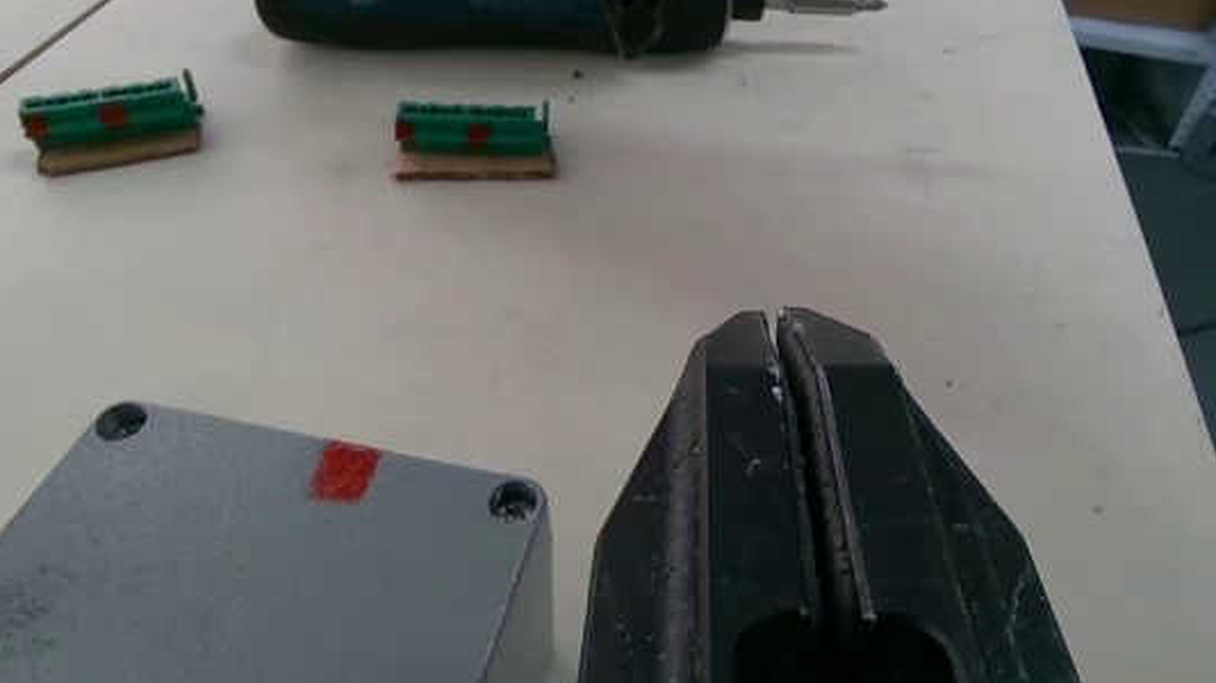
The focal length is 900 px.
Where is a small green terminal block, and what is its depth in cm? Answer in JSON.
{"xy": [112, 114], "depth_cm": 27.5}
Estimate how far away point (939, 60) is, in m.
0.37
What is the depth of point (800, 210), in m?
0.29
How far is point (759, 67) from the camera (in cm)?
35.0
